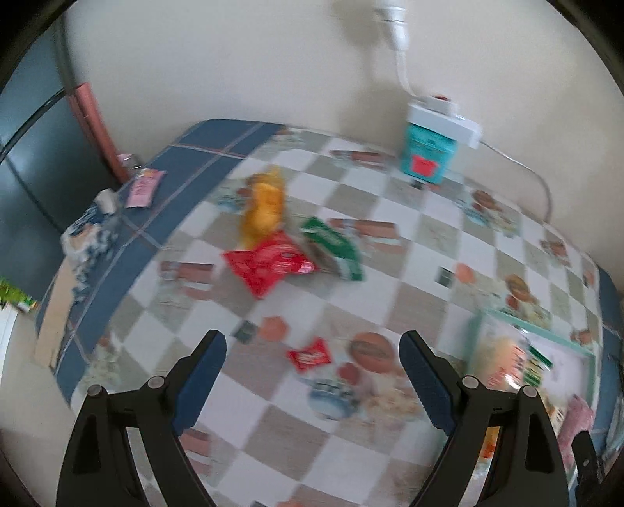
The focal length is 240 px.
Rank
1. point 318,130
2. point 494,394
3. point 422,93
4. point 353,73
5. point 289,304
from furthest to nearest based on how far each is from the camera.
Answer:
point 318,130, point 353,73, point 422,93, point 289,304, point 494,394

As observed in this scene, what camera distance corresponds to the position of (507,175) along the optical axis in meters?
0.31

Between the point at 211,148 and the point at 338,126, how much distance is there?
0.27 m

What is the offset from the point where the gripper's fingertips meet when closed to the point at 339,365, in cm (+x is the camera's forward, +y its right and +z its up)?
(9.2, 2.9, -6.2)

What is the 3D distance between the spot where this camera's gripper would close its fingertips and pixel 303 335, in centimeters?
11.5

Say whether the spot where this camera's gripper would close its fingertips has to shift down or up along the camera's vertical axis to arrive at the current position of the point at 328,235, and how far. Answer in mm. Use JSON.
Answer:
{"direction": "up", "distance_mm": 69}

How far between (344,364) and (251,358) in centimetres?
9.5

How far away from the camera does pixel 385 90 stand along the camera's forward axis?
0.31 metres

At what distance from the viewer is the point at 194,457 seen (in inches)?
6.62

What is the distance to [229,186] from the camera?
1.193 feet

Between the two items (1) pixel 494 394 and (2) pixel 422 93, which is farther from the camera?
(2) pixel 422 93

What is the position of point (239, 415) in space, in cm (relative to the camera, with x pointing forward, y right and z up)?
(19.7, -7.1, -14.5)

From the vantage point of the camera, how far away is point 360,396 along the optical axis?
20.5 centimetres

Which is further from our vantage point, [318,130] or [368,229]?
[318,130]

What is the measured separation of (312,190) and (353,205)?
0.07 meters

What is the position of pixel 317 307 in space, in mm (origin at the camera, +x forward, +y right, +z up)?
(255, 7, -43)

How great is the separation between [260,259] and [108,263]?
0.978ft

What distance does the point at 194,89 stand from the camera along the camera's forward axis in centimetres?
46.0

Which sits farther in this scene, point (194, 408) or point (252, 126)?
point (252, 126)

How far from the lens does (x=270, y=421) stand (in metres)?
0.20

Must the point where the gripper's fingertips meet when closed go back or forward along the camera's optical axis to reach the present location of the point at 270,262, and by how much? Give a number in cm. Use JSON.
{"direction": "forward", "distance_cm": 9.9}

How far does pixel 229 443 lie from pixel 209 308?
0.15 m

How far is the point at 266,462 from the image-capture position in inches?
6.75

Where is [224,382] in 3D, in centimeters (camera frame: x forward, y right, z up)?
(21.5, -8.9, -11.7)

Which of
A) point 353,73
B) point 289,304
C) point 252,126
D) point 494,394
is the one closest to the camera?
point 494,394

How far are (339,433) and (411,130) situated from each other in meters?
0.41

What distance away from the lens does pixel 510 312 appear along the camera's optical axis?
0.758 feet
